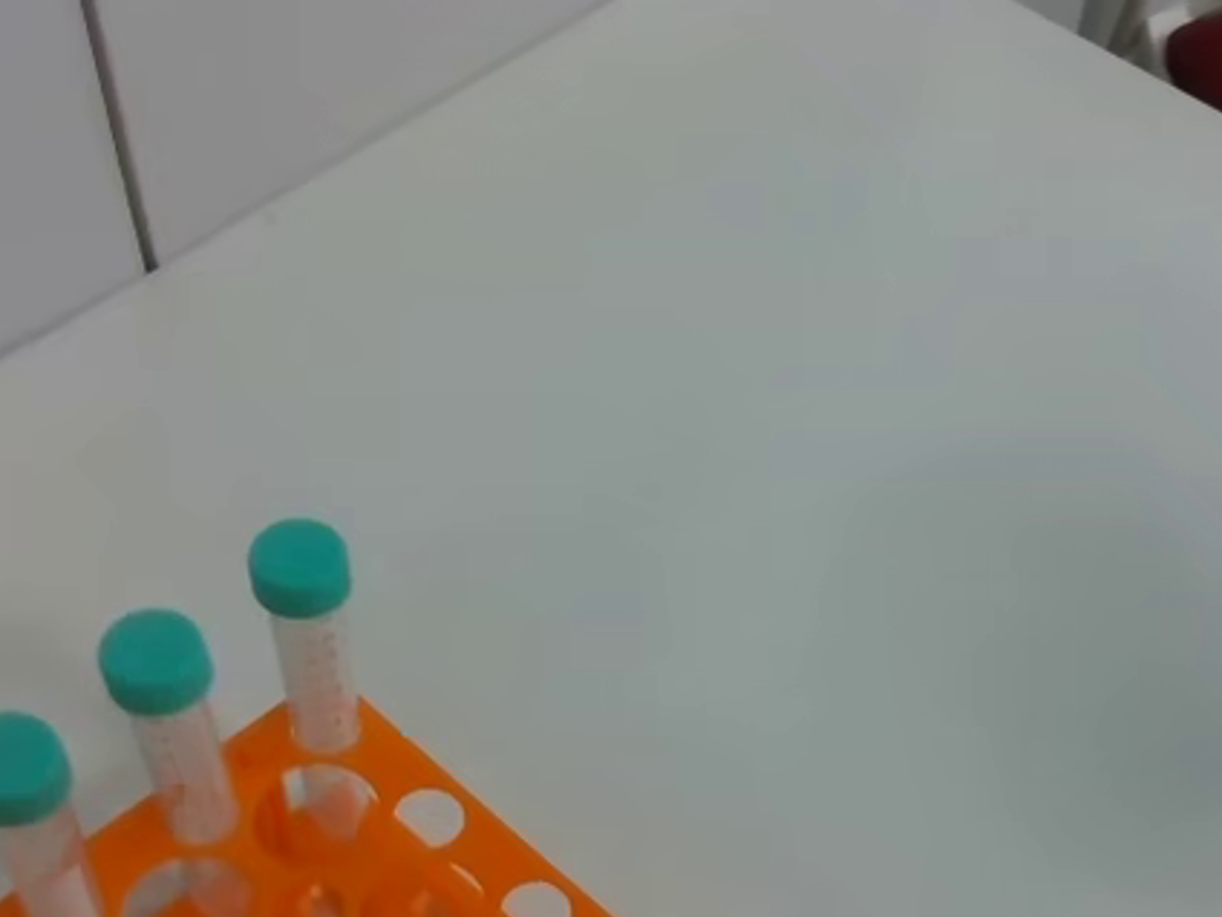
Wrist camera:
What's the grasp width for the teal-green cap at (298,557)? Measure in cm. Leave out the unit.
1.9
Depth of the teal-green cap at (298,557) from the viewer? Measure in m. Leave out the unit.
0.359
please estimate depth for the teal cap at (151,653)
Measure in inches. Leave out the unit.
13.6
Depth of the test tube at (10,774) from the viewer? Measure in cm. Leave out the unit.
32.8
